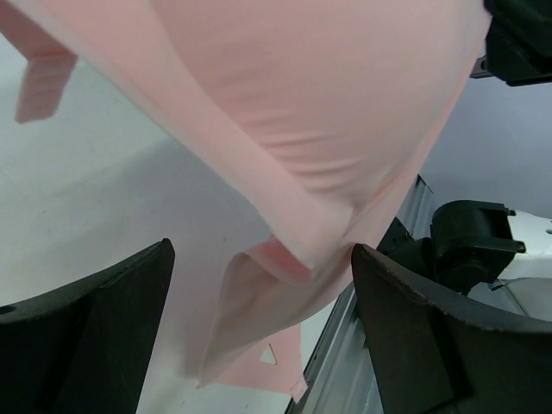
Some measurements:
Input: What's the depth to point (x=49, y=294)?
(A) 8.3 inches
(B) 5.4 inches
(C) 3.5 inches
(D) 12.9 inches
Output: (C) 3.5 inches
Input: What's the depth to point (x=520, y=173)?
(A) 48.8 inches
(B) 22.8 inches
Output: (B) 22.8 inches
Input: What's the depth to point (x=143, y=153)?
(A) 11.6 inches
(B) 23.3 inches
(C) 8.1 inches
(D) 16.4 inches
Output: (A) 11.6 inches
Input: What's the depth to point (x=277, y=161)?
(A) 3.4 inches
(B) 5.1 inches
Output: (A) 3.4 inches
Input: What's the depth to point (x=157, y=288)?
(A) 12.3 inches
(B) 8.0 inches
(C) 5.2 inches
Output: (C) 5.2 inches
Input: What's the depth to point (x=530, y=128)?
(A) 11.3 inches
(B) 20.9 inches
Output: (B) 20.9 inches
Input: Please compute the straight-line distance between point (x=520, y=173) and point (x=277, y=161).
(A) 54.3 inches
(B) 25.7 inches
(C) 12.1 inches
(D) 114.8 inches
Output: (B) 25.7 inches
